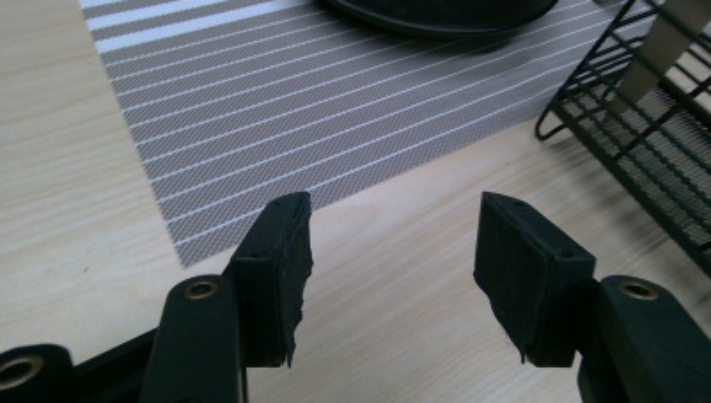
<question>By how much does the camera's distance to pixel (484,110) exceed its distance to pixel (428,370)? Use a full sentence.</question>
<answer>Seen from the camera, pixel (484,110) lies further off than pixel (428,370) by about 76 mm.</answer>
<question>Tell me if pixel (451,343) is beyond 300 mm from the camera.</question>
<answer>Nope.</answer>
<question>Tell me the distance between the camera and pixel (96,151). Tell me briefly.</question>
<answer>The depth of pixel (96,151) is 197 mm.</answer>
<question>At what distance from the camera does pixel (288,151) appear? Tell me briefly.</question>
<answer>Judging by eye, pixel (288,151) is 207 mm from the camera.</answer>
<question>What's the front-to-back distance from pixel (156,222) to pixel (84,79), relative to the camera? Use a full sentence.</question>
<answer>Seen from the camera, pixel (84,79) lies further off than pixel (156,222) by about 38 mm.</answer>
<question>Tell me how far it is between pixel (484,110) and pixel (156,222). Use a full sentence.</question>
<answer>The direct distance between pixel (484,110) and pixel (156,222) works out to 193 mm.</answer>
<question>Give the 3D distance separating pixel (96,151) and pixel (428,370). Tell me briefly.</question>
<answer>The 3D distance between pixel (96,151) and pixel (428,370) comes to 192 mm.</answer>
